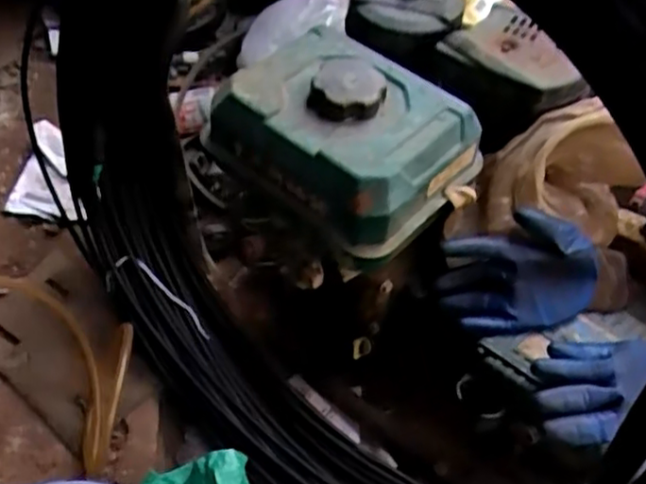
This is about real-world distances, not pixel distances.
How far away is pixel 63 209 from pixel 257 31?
1.204 ft

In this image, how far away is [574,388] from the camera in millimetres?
626

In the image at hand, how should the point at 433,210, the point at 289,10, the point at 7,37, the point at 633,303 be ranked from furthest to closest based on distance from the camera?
the point at 7,37
the point at 289,10
the point at 633,303
the point at 433,210

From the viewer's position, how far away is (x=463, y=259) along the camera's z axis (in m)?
0.69

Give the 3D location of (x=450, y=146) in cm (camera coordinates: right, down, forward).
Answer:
(11.9, -8.8, 64.0)

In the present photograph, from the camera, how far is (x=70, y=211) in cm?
96.4

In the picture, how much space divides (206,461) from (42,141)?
653 millimetres

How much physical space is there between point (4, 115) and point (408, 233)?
0.79 meters

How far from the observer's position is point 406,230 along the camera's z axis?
2.113 feet

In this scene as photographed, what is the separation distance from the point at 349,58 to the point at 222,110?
13.6 centimetres

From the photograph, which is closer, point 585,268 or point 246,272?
point 585,268

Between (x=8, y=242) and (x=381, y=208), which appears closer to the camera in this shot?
(x=381, y=208)

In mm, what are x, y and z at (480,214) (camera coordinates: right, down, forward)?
(167, -30, 729)

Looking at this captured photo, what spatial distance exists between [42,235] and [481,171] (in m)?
0.61

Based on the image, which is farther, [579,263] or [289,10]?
[289,10]

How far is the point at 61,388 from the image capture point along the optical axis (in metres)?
0.80

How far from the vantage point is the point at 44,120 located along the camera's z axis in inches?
41.49

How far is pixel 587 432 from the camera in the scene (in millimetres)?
616

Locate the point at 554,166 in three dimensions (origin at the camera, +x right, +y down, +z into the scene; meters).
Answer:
(0.267, -0.086, 0.791)

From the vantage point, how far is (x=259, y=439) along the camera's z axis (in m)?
0.74

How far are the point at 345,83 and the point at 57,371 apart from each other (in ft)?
1.58

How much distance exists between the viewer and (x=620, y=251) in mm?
731

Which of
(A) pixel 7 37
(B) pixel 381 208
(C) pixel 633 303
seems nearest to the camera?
(B) pixel 381 208
